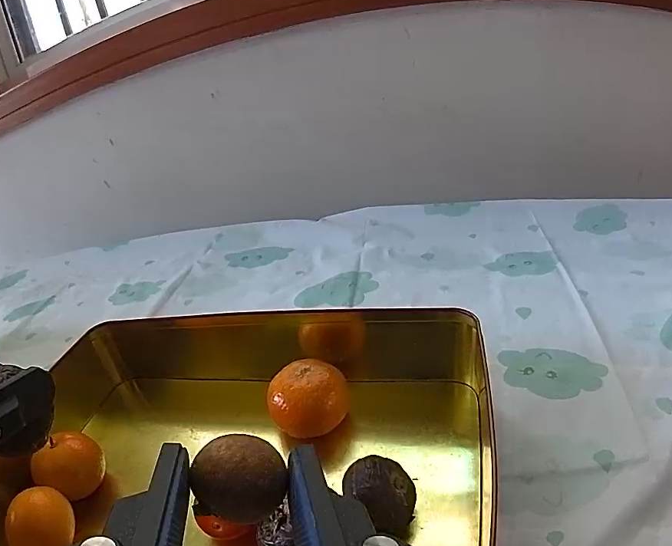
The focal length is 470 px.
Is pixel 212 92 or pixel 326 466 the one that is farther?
pixel 212 92

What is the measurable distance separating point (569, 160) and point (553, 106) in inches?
2.81

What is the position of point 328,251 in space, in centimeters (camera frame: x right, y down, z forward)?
(-0.6, -1.9, 43.3)

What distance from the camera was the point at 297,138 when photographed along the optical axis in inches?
24.06

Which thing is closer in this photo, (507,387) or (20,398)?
(20,398)

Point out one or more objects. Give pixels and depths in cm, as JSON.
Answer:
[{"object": "brown round fruit", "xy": [238, 477], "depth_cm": 10.4}]

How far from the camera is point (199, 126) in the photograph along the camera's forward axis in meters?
0.62

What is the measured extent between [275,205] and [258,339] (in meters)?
0.42

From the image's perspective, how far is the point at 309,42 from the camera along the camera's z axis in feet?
1.80

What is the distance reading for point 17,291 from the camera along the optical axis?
509mm

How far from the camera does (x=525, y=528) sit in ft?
0.54

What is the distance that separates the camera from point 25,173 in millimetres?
712

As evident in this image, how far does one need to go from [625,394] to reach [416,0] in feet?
1.55

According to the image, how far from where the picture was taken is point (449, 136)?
1.868 feet

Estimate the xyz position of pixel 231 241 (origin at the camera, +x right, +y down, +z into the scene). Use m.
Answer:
(-0.111, -0.034, 0.496)

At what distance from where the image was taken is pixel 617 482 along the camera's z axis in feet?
0.57

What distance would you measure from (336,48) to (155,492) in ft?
1.86

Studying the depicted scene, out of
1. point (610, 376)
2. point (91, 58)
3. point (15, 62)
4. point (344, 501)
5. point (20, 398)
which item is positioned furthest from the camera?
point (15, 62)
